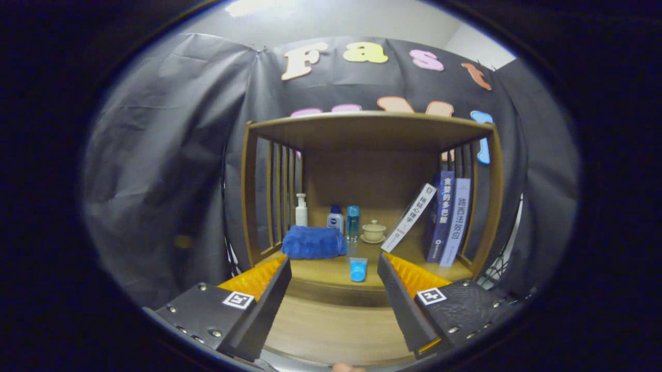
If I'm looking through this camera, how far away is the folded blue towel in centimeters? A rough figure will do. (Use "missing" if it's out of view.) I'd estimate 41 cm.
Find a small blue-capped bottle and give the pixel. (Use "missing" if it's out of view.) (x=335, y=219)
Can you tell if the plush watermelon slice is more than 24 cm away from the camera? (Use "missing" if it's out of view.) missing
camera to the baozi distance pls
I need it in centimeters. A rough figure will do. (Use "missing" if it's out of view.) missing
what depth is the surface at (x=334, y=214) at
I need it in centimeters. A rough figure will do. About 58 cm.
Roughly how far is the surface at (x=421, y=166) from the wooden cabinet at (x=370, y=129) in the actual scene in centimeters? A rough figure will do. (Use "missing" if it's out of view.) Estimated: 32 cm.
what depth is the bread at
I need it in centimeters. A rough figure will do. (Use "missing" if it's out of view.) missing
